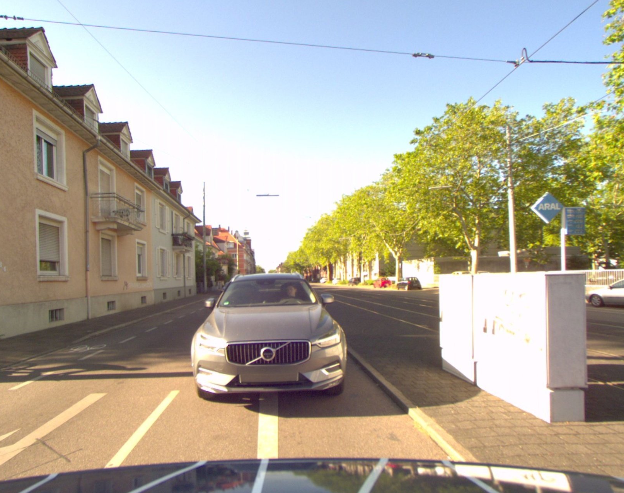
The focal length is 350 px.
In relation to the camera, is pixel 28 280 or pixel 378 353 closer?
pixel 378 353

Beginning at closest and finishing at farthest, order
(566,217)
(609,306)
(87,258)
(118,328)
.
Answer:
(118,328) → (87,258) → (609,306) → (566,217)

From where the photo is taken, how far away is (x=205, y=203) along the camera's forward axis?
38044 millimetres

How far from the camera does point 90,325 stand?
38.6 ft

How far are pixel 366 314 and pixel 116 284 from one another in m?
11.5

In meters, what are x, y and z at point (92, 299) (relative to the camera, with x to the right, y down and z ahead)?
(-9.07, 2.13, 13.17)

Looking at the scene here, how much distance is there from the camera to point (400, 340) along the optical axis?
856 cm

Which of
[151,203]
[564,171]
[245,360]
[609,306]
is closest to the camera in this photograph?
[245,360]

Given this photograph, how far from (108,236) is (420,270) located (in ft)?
138

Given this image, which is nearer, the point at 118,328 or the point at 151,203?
the point at 118,328

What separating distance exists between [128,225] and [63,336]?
6.49 metres

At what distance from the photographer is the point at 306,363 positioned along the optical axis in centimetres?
371

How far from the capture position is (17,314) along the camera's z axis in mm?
8873

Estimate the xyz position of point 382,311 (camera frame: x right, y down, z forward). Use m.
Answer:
(2.83, 2.81, 15.15)

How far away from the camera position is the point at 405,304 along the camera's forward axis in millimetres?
18693

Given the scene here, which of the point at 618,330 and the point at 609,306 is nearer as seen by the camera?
the point at 618,330

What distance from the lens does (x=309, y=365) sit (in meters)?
3.68

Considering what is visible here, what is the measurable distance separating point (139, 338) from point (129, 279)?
858cm

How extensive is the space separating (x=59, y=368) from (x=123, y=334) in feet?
14.4

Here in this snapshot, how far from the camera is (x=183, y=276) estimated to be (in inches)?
1114

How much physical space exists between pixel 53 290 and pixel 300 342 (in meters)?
10.9

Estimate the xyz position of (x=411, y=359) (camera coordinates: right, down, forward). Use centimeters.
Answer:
(175, 209, 655)

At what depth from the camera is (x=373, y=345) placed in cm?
809
